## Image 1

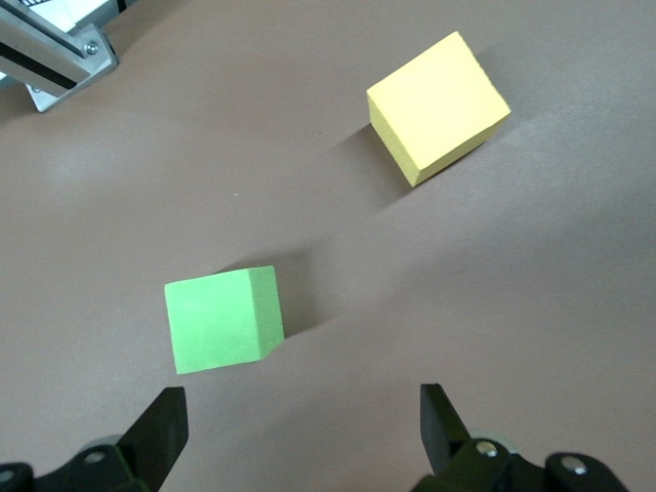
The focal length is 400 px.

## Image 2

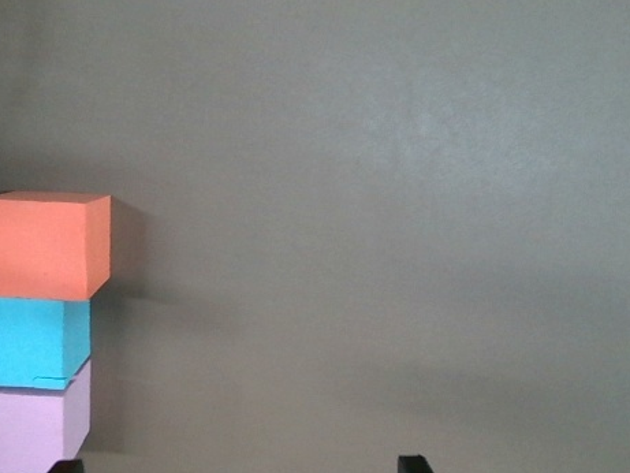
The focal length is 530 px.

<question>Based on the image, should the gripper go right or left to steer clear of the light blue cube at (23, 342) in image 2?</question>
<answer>right</answer>
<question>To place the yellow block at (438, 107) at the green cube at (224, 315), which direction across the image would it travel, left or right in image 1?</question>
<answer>left</answer>
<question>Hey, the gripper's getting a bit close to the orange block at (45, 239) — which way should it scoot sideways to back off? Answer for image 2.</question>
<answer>right</answer>
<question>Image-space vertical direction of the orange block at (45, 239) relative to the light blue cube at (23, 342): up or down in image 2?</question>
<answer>up</answer>
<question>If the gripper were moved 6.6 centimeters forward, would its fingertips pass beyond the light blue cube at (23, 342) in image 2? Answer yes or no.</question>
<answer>No.</answer>
